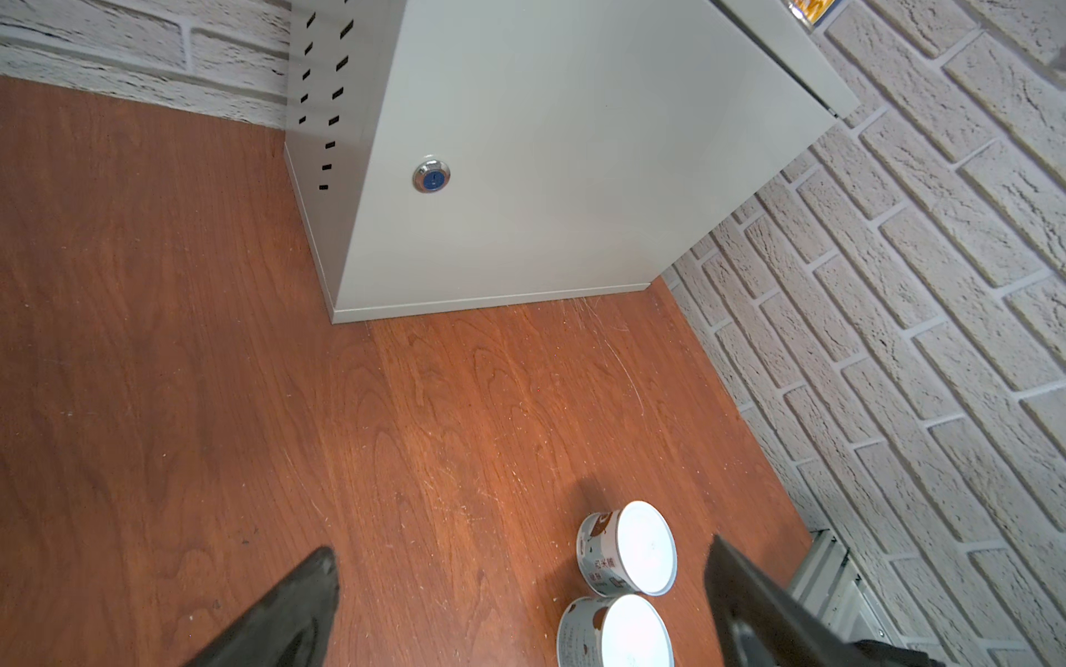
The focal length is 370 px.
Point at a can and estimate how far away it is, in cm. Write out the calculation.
Pixel: (627, 552)
Endpoints: (576, 549), (675, 547)
Span in the image = √((675 − 576)² + (549 − 547)²) = 99 px
Physical span ≈ 9.6 cm
Distance from the camera = focal length × physical span / span in the image = 370 × 9.6 / 99 = 35.9 cm
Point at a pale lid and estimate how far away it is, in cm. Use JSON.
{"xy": [634, 642], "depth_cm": 30.4}
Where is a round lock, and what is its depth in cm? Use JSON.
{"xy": [431, 177], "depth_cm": 25.7}
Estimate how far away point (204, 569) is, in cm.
24.2
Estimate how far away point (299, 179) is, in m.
0.383
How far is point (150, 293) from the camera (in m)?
0.296
